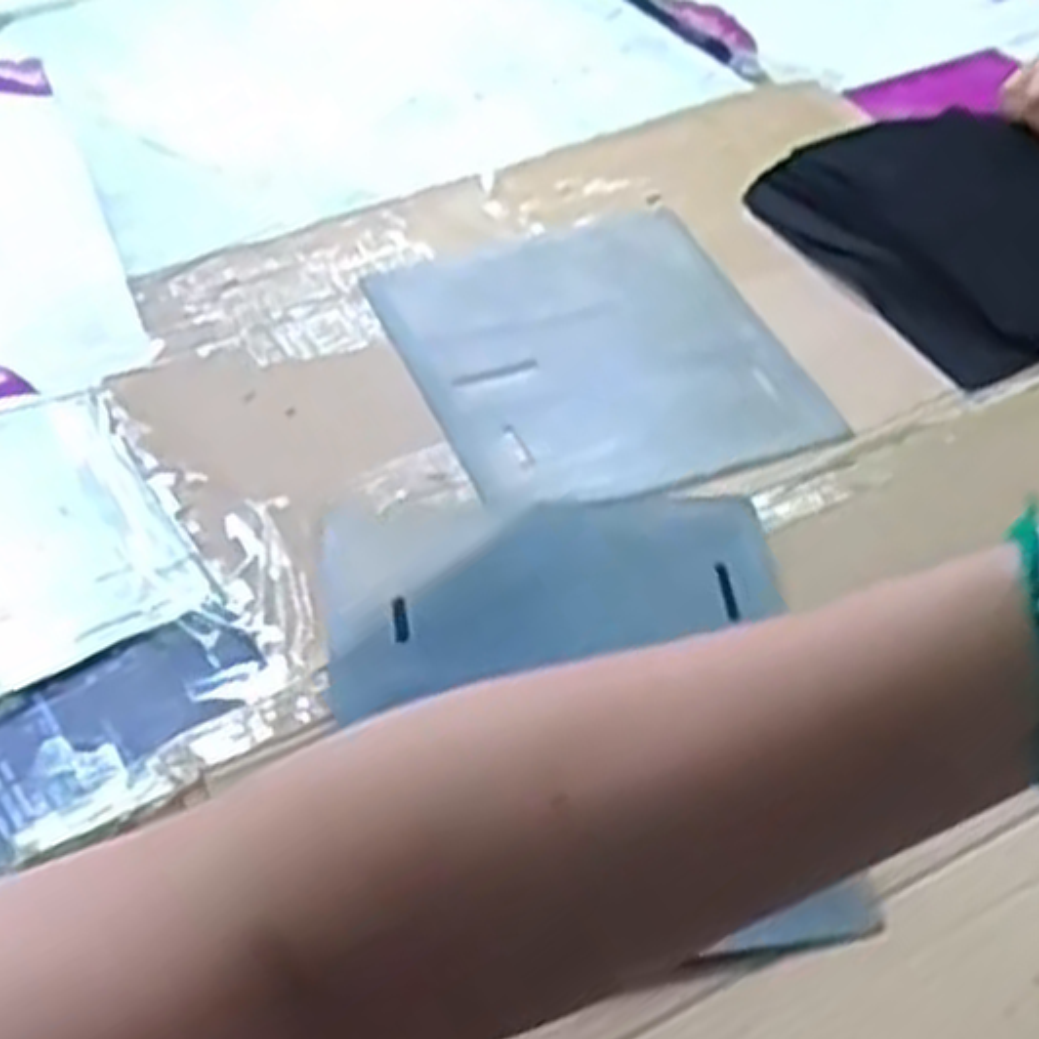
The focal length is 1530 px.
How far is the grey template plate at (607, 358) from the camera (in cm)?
81.9
